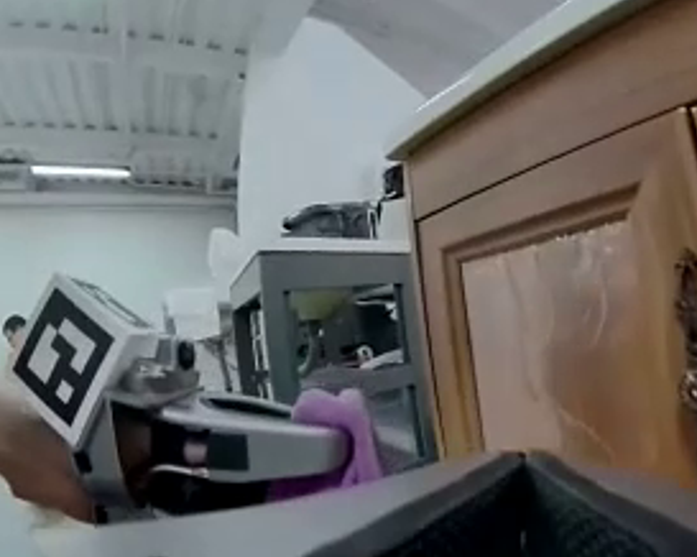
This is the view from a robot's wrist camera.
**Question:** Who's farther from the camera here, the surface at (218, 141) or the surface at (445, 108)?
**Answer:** the surface at (218, 141)

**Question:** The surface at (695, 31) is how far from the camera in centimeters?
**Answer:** approx. 12.5 centimetres

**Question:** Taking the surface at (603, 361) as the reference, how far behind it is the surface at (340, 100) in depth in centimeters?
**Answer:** approx. 398.3 centimetres

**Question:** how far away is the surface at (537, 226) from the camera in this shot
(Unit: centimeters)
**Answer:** approx. 24.8 centimetres

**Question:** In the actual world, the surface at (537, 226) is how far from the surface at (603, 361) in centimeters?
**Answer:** approx. 10.7 centimetres

